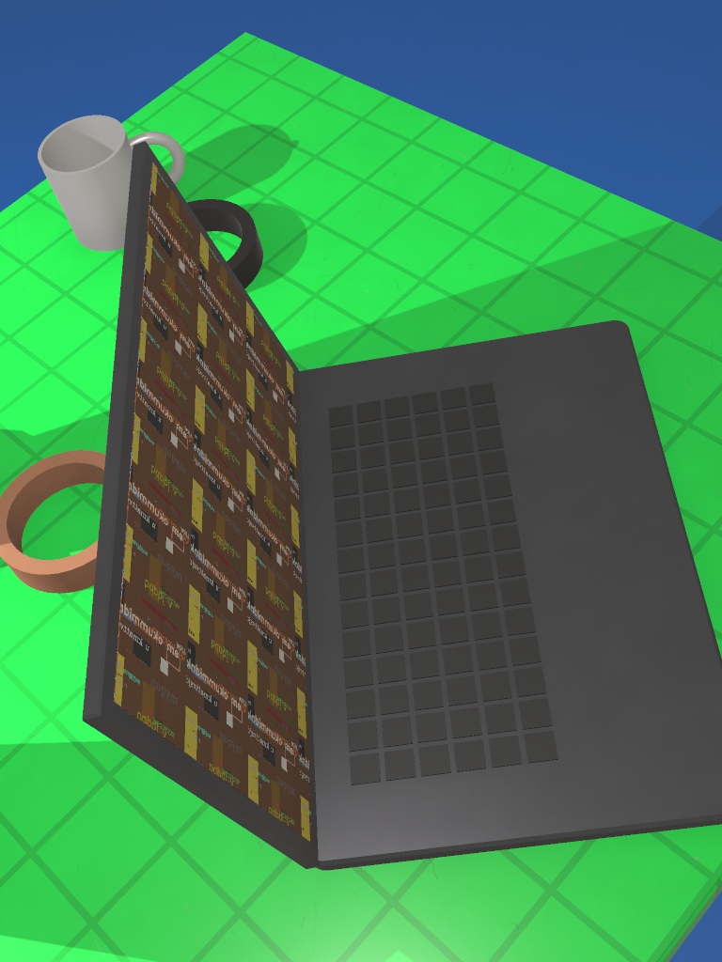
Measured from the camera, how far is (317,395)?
767 millimetres

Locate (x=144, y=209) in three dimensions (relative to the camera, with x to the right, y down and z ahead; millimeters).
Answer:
(-115, -144, 596)

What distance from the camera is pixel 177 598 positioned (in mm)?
508

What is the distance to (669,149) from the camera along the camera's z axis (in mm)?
1854

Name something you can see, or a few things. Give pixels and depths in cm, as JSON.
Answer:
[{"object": "laptop", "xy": [391, 578], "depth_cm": 67.3}]

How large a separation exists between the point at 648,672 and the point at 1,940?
37.6 centimetres

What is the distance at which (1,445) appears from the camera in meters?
0.806

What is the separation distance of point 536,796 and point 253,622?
172mm

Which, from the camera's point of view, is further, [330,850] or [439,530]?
[439,530]

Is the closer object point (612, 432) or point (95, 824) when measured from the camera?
point (95, 824)

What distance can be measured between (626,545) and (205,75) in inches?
24.67

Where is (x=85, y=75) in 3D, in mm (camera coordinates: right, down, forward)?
(-557, -819, 2271)

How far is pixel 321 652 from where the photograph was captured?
0.653 metres

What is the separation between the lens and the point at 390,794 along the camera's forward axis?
0.597m

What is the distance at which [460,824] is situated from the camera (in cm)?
58.2

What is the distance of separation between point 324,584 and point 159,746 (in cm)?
23.4

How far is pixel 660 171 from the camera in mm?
1828
